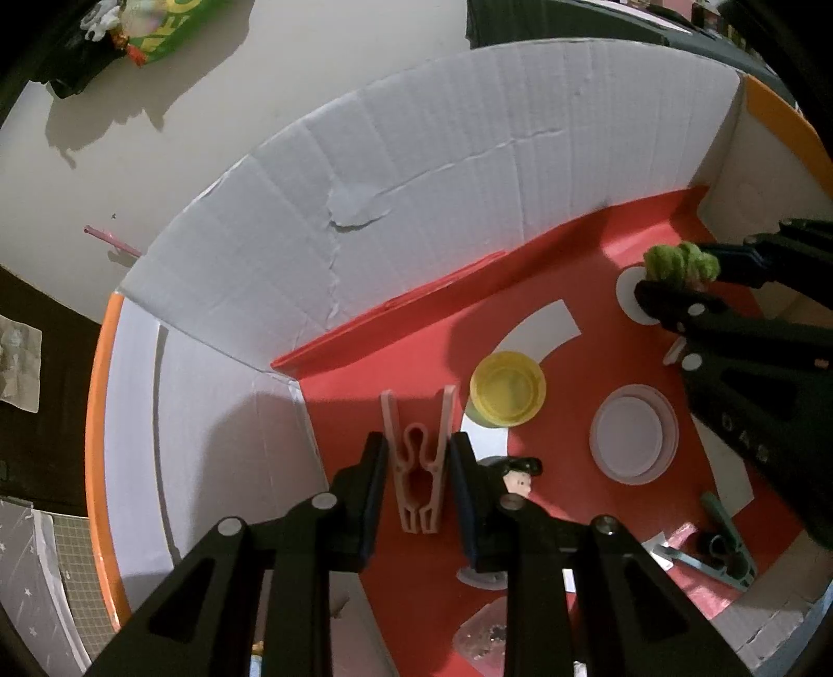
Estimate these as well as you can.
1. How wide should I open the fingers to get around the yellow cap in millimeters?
Best guess: 30 millimeters.
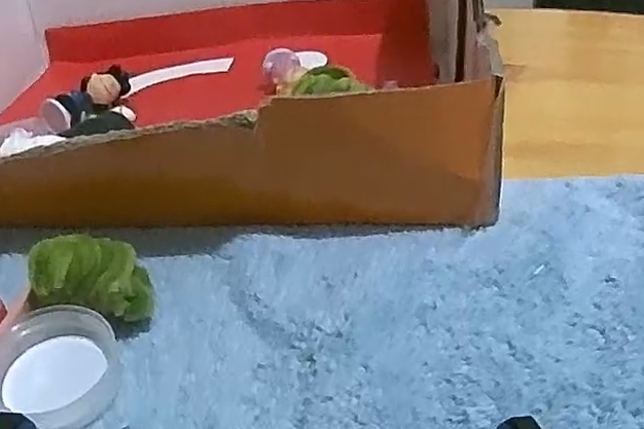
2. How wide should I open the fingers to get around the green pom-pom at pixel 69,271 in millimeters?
Best guess: 21 millimeters.
